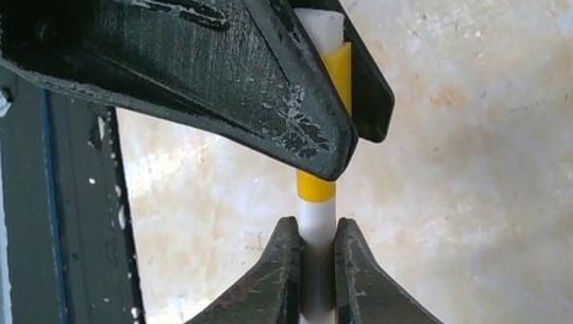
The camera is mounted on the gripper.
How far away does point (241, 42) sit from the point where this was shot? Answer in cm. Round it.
10 cm.
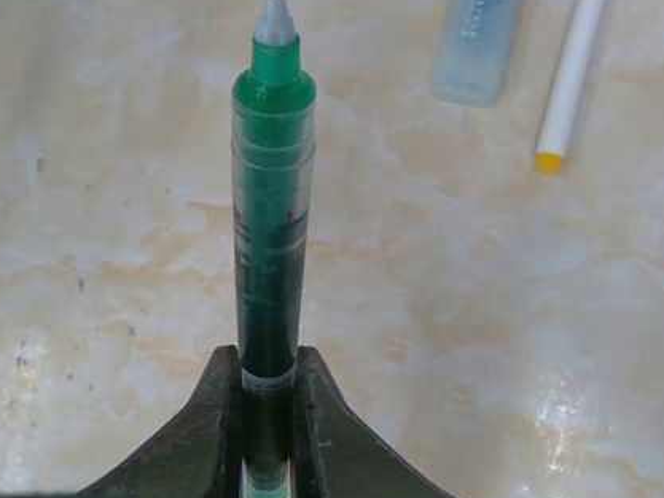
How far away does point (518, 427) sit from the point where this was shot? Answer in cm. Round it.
24 cm.
